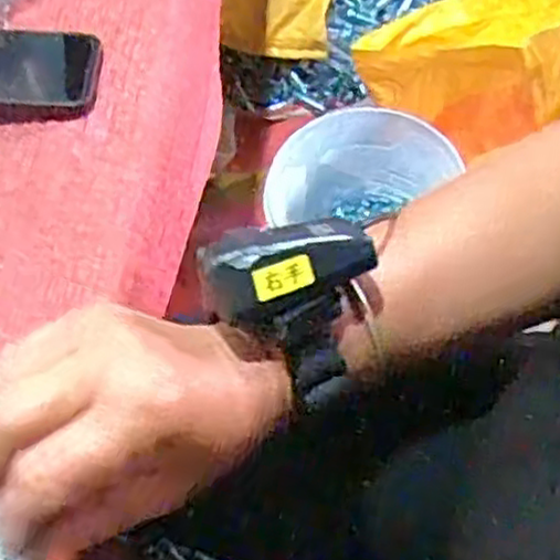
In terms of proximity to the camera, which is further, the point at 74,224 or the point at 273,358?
the point at 74,224

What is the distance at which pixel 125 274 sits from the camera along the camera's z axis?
0.517 m

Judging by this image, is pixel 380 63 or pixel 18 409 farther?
pixel 380 63

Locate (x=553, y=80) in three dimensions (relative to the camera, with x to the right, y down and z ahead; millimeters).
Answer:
(289, -211, 840)

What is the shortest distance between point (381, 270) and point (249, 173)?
0.722 m

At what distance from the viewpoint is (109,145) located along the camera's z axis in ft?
1.818

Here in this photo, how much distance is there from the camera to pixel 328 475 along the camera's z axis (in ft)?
1.173

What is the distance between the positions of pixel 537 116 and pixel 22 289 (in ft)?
2.031

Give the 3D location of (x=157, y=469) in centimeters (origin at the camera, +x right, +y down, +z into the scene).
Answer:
(-4.6, 7.0, 31.4)

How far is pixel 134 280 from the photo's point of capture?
1.713ft

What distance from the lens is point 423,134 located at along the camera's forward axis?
2.864 ft

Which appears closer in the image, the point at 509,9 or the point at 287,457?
the point at 287,457

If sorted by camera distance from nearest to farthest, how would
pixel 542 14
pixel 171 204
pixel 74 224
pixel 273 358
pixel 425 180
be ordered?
pixel 273 358
pixel 74 224
pixel 171 204
pixel 542 14
pixel 425 180

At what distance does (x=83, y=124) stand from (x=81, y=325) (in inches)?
11.57

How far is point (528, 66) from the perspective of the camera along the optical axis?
811 millimetres

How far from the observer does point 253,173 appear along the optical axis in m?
1.102

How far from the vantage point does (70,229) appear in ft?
1.706

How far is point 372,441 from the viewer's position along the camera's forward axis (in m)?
0.354

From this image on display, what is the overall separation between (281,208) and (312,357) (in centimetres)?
63.3

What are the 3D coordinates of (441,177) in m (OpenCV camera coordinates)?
(0.182, -0.116, 0.910)

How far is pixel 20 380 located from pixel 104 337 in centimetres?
3.2

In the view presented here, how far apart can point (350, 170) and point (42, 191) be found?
1.633 ft

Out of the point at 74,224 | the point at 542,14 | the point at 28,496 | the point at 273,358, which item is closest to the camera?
the point at 28,496
